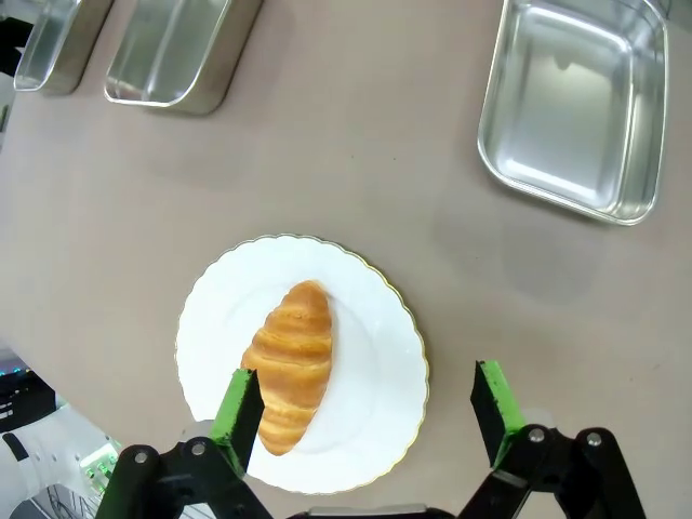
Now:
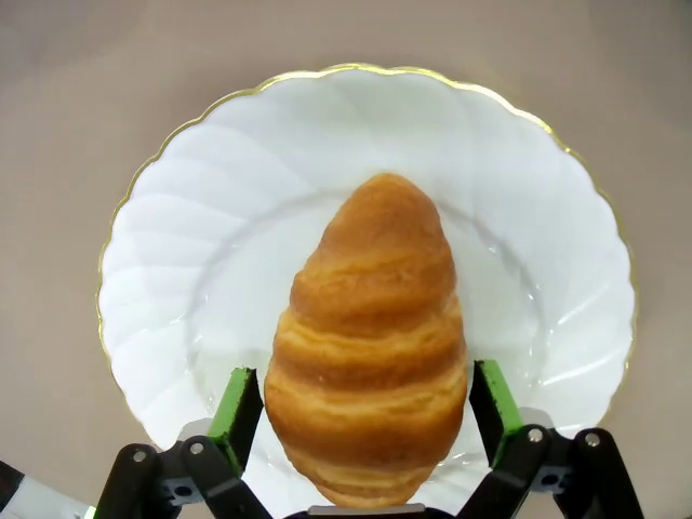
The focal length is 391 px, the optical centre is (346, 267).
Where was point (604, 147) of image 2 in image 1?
[421, 290]
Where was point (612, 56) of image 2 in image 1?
[435, 246]
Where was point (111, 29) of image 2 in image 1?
[227, 183]
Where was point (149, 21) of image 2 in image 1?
[244, 187]
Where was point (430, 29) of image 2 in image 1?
[349, 226]
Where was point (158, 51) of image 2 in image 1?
[245, 203]
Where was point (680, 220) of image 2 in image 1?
[471, 336]
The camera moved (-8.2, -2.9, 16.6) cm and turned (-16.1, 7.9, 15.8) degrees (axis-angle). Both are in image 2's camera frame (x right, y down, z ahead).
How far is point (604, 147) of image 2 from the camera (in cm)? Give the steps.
Same point in image 1: (421, 290)
Lens distortion: too large to triangulate
Depth by eye: about 11.1 cm
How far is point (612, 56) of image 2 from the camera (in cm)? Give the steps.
Same point in image 1: (435, 246)
Lens distortion: too large to triangulate
Depth by eye: about 9.9 cm
